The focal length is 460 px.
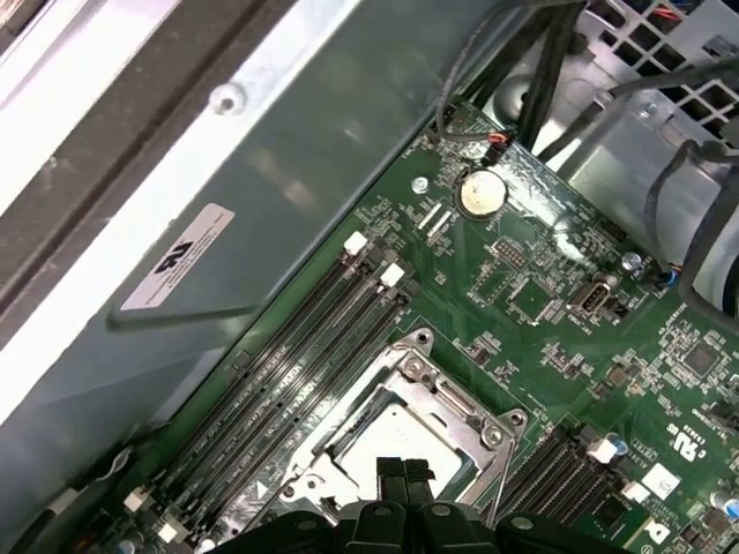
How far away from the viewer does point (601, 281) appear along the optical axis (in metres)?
0.196

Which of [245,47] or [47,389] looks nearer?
[245,47]

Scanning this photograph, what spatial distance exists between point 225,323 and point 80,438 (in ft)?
0.196

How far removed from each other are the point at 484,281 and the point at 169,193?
166 mm

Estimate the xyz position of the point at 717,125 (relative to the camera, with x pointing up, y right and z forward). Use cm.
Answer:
(7.1, 15.7, 20.3)

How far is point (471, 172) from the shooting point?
203 millimetres

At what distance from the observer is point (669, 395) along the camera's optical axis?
0.203 m

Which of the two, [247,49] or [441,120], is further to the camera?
[441,120]

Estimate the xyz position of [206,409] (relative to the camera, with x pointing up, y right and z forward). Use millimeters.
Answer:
(-59, -75, 213)

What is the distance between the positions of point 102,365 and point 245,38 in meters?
0.085

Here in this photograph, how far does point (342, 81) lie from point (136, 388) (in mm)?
120

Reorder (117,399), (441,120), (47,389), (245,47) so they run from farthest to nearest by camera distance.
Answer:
1. (441,120)
2. (117,399)
3. (47,389)
4. (245,47)

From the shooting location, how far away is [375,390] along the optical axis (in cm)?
20.6

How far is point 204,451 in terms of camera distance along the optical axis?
0.694 feet

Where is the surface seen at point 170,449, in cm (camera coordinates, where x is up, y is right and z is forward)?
(-7.8, -9.2, 21.3)

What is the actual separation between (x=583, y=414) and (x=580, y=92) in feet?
0.508

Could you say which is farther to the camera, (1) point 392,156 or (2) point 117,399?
(1) point 392,156

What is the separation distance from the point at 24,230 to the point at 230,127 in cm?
3.1

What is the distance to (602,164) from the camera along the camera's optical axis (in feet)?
0.720

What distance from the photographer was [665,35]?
0.185 m

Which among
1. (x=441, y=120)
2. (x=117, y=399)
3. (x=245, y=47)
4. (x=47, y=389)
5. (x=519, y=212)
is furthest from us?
(x=519, y=212)

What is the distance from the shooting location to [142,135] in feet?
0.202

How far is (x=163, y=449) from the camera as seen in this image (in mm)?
213
